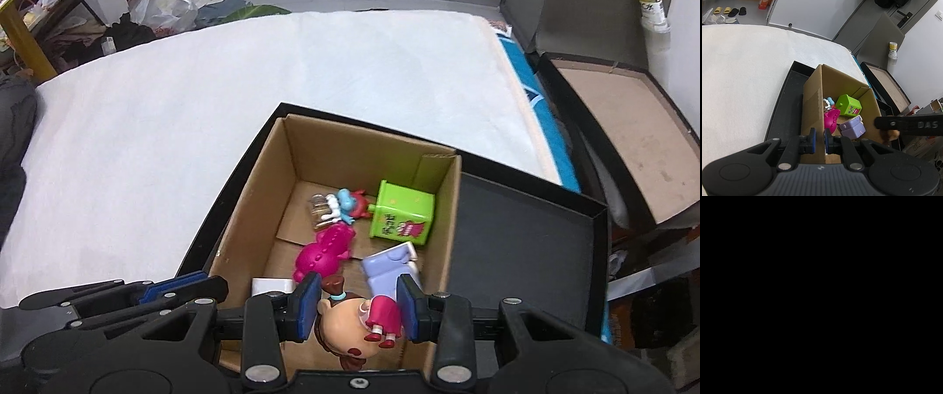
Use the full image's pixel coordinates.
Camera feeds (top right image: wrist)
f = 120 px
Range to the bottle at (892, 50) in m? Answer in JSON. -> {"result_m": 0.766}
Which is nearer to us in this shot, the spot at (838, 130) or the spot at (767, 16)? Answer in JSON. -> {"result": "spot at (838, 130)"}
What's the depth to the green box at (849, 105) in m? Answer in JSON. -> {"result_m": 0.286}
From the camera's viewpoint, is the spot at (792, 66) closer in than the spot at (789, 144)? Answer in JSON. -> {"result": false}
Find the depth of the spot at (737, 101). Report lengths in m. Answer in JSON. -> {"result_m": 0.212}
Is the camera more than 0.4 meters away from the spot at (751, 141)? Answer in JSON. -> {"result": false}
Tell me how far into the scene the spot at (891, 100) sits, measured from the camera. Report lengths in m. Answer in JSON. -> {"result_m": 0.536}
